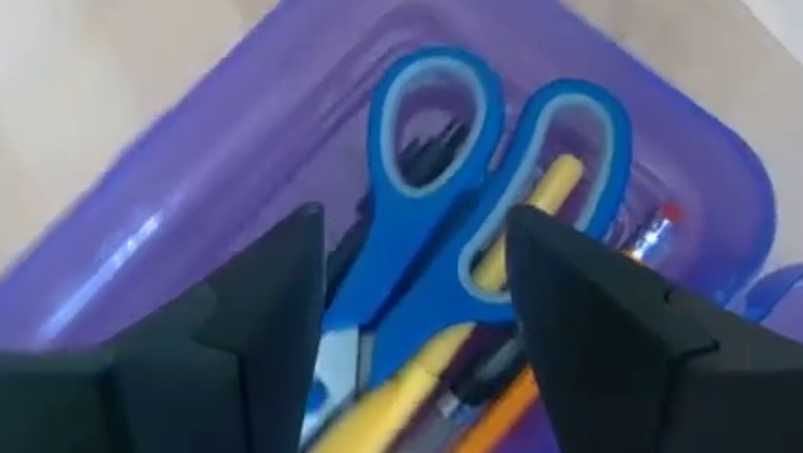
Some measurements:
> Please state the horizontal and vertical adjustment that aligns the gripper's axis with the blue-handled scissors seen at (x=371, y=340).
left: 10 millimetres / down: 54 millimetres
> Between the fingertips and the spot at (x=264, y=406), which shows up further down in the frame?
the spot at (x=264, y=406)
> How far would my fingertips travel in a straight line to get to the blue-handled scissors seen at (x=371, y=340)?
68 millimetres
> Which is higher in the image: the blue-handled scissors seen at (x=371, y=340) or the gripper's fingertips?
the gripper's fingertips
